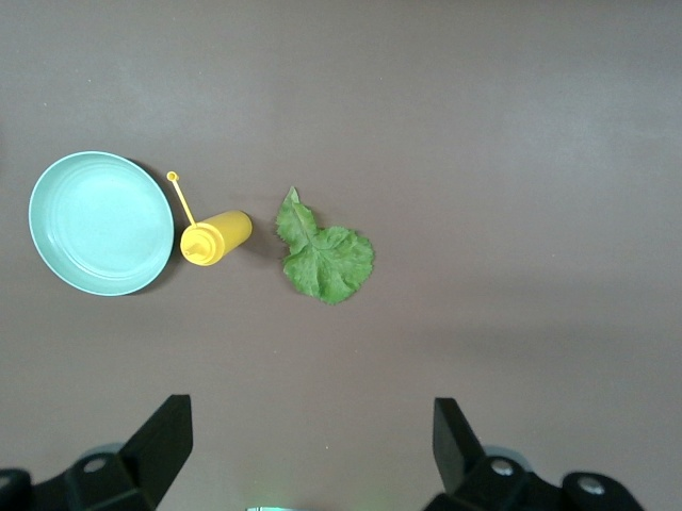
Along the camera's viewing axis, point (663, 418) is 624 mm out.
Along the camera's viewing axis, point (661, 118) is 537 mm out.
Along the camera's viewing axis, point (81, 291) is 603 mm out.
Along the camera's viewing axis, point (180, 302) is 603 mm out.
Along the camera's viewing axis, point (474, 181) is 558 mm out.
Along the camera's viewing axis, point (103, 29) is 529 mm out.
